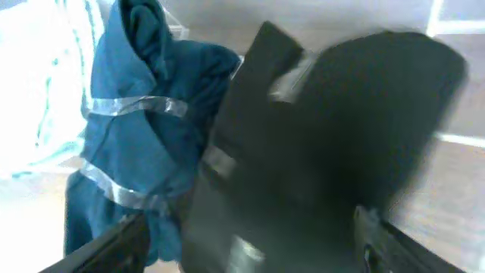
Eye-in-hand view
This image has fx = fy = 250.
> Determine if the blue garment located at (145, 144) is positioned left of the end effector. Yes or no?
yes
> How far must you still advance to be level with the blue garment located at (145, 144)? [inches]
3.4
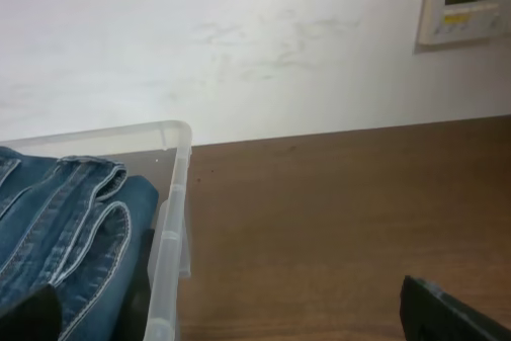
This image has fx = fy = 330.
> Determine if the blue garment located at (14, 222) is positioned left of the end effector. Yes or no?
yes
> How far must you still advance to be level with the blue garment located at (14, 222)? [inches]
5.3
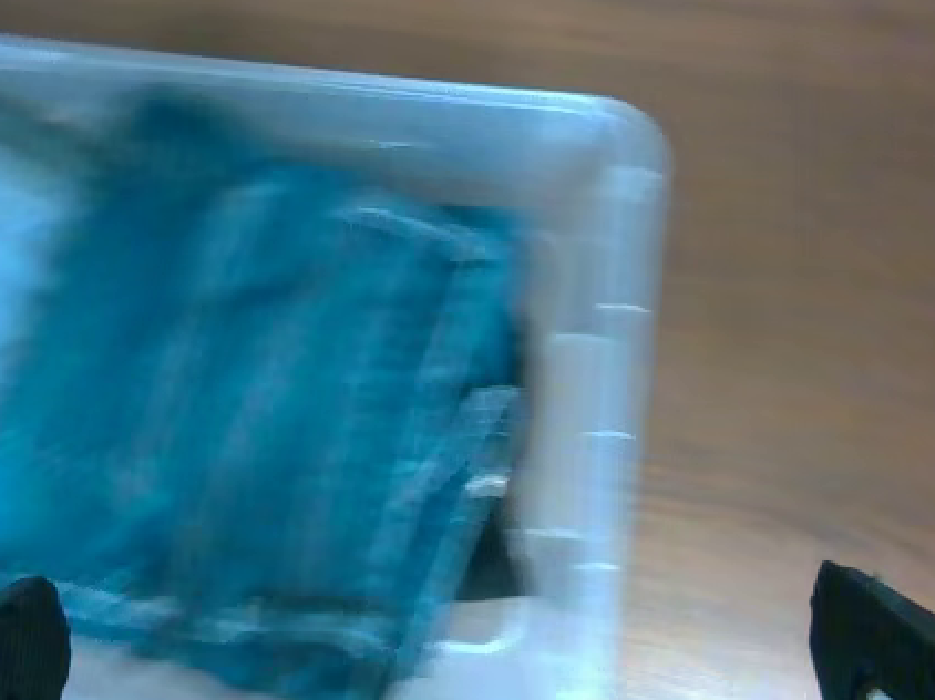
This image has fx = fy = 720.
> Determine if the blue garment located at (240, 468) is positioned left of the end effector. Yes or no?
yes
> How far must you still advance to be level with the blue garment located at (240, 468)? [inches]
7.3
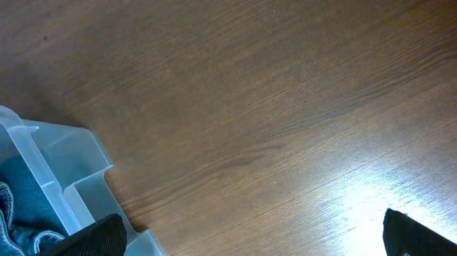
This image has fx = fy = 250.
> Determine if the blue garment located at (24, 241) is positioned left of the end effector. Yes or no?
yes
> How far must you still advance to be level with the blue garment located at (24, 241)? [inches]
7.1
